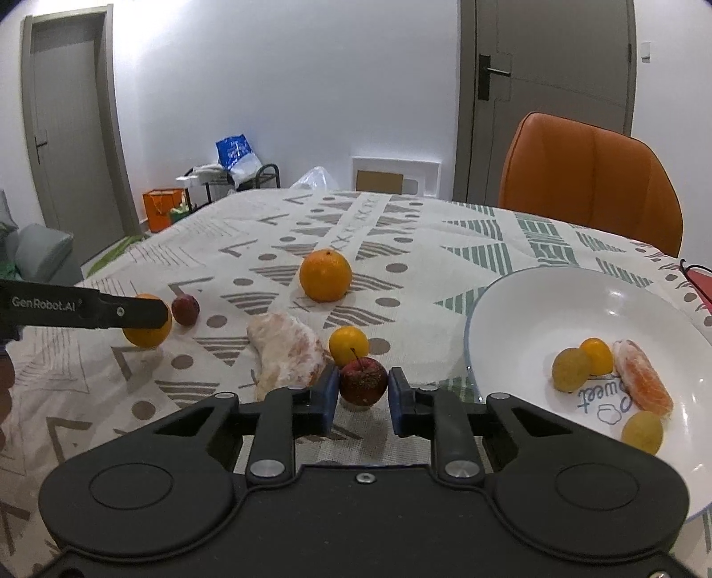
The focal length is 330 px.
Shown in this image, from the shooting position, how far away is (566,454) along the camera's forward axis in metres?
0.054

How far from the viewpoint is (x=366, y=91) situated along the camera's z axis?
4.740ft

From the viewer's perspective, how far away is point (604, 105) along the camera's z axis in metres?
1.076

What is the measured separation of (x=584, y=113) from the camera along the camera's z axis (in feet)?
3.752

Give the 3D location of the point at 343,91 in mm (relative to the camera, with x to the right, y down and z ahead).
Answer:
(-115, -1036, 1475)

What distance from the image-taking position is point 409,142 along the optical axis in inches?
60.27

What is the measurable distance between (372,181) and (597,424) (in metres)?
1.643

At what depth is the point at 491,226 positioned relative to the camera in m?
0.378

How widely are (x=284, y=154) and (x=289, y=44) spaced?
26.03 inches

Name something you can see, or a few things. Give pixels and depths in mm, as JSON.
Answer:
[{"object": "small tangerine", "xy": [348, 345], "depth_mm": 196}, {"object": "counter", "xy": [401, 231], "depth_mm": 352}, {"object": "small red apple", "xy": [363, 380], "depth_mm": 128}, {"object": "white plate", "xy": [525, 311], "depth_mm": 211}]

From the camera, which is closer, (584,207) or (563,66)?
(584,207)

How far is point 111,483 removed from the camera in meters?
0.041

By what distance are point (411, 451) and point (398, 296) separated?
0.133 metres

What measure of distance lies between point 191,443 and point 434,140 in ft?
5.482

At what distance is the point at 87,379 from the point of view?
0.177 meters

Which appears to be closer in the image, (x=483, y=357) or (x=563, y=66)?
(x=483, y=357)

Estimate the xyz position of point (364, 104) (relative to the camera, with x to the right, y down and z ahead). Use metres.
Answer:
(-0.010, -0.955, 1.485)

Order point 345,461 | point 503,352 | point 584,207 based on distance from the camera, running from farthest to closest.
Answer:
1. point 584,207
2. point 503,352
3. point 345,461
